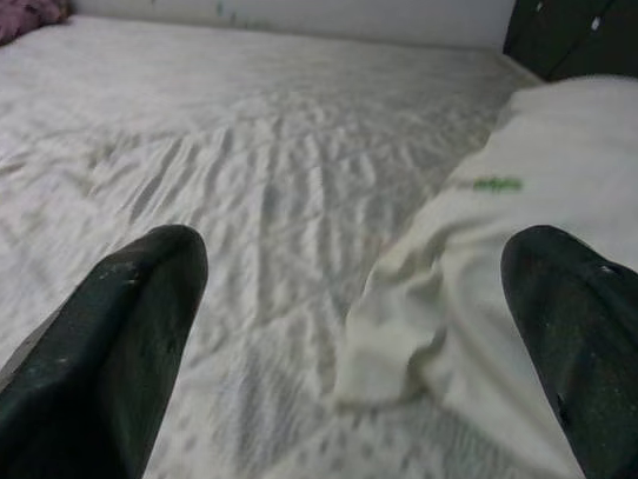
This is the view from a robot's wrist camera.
depth of the surface at <329, 399>
Roughly 13.7 inches from the viewpoint.
How much distance separates the camera from the surface at <585, 285>?
Depth: 2.9 inches.
In this picture, how far from the camera is the surface at <421, 408>?
It's about 13.6 inches away.
So how far away from us is the surface at <474, 299> in this picture?
Approximately 13.0 inches.
is the surface at <390, 155> behind the surface at <61, 255> depth-wise
Write 1 for yes and 0 for no.
1
In this image, is the surface at <590, 446> over 1 inch away from the camera? Write 1 for yes and 0 for no.
1
